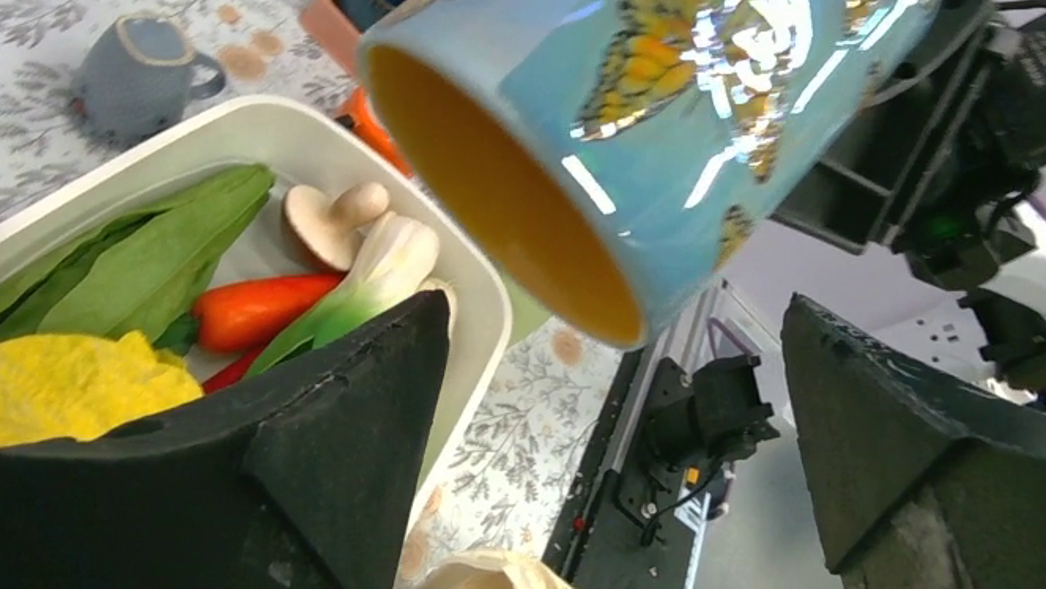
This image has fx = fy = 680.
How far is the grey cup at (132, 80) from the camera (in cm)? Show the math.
Physical span ~ 8.5 cm
Edge pixels: (85, 114), (188, 42)
Apparent span = sqrt((188 - 85)**2 + (114 - 42)**2) = 126 px
Distance = focal length * physical span / apparent span = 680 * 8.5 / 126 = 45.9 cm
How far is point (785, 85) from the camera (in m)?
0.126
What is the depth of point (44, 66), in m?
0.482
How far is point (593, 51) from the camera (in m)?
0.108
